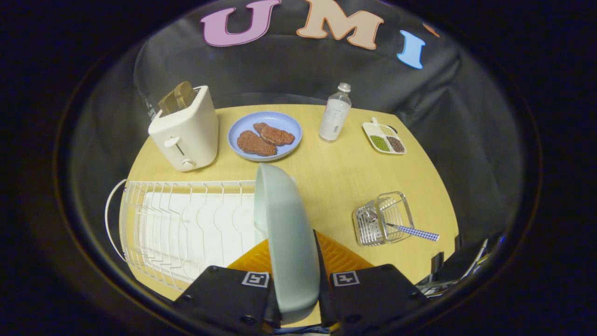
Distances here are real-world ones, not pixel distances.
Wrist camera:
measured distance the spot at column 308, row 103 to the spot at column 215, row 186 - 59.5 cm
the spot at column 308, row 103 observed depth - 65.9 cm
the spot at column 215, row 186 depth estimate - 30.4 cm
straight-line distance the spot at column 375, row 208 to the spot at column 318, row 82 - 63.5 cm
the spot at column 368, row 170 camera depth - 39.0 cm
